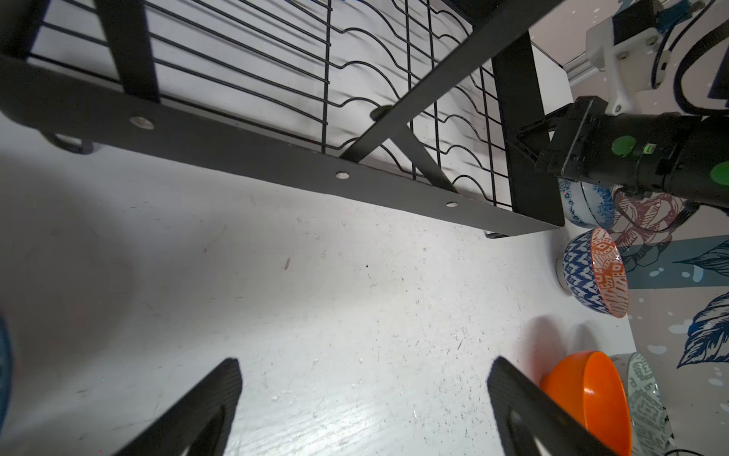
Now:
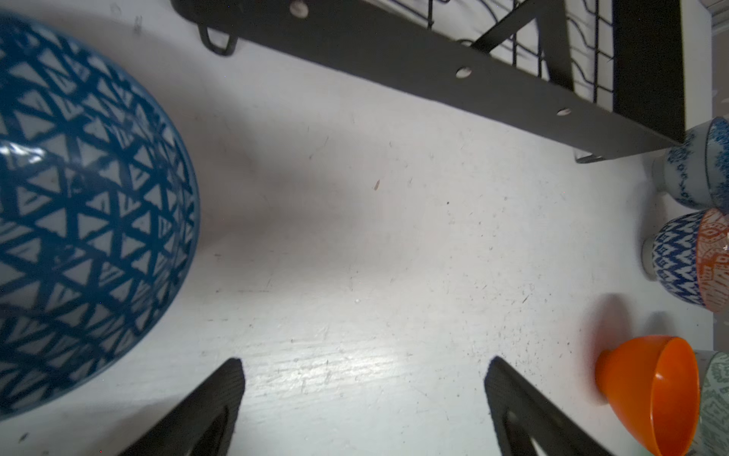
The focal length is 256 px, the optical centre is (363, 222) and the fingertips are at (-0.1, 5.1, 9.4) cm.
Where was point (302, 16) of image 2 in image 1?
[148, 128]
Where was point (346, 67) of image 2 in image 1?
[221, 168]
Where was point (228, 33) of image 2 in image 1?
[78, 138]
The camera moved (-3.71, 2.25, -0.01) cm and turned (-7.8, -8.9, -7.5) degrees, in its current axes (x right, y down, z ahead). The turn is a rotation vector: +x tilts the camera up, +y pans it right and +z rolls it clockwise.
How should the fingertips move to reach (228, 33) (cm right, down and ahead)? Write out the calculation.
Match in image 1: (78, 138)
Lens distortion: small
With the camera's turn undone = (78, 138) rotated by (7.8, 8.9, 7.5) degrees = (155, 81)
Shift in x = 155 - 228 = -73 px
Pixels from centre = 155 - 363 = -208 px
Depth = (focal length * move right - pixels from centre * move ahead) / shift = (256 * (-3.71) - (-208) * (-0.01)) / (-73) = (-949.76 - 2.08) / (-73) = -951.84 / (-73) = 13.0 cm
Right of the camera: about -6.9 cm
Down from the camera: about -9.0 cm
From the fingertips = (right, down, depth) - fingertips = (-6.9, -9.0, 13.0) - (-0.1, 5.1, 9.4) = (-6.8, -14.1, 3.6) cm
Between the fingers? no
